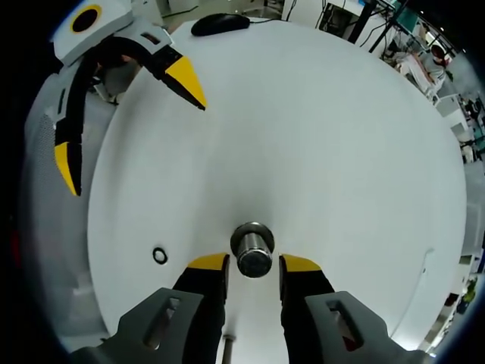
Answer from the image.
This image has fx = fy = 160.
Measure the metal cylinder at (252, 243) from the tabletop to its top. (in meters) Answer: ~0.067 m.
